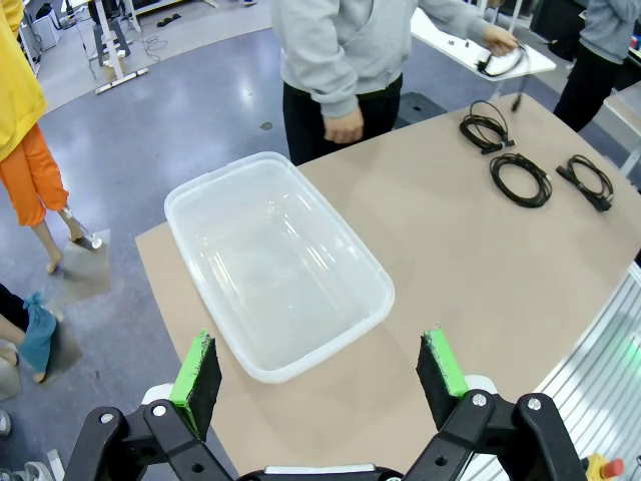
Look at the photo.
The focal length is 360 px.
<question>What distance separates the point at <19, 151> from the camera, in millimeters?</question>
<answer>The point at <19, 151> has a depth from the camera of 1058 millimeters.</answer>
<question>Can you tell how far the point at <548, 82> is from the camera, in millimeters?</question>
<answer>The camera sees the point at <548, 82> at a depth of 2704 millimeters.</answer>
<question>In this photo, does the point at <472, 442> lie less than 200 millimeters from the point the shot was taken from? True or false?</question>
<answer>True.</answer>
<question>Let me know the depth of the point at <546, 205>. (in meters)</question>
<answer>The point at <546, 205> sits 0.696 meters from the camera.</answer>
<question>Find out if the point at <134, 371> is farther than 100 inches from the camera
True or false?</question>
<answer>False.</answer>
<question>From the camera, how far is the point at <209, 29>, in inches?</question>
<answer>The point at <209, 29> lies at roughly 122.5 inches from the camera.</answer>
